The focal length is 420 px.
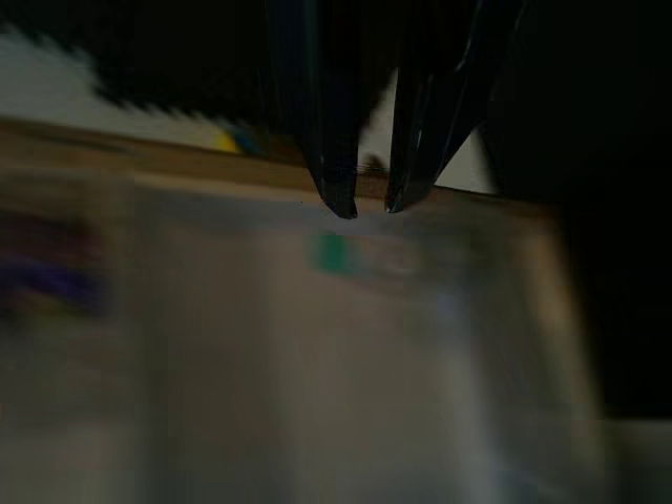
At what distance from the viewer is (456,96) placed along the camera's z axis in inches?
2.67

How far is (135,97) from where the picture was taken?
897 millimetres
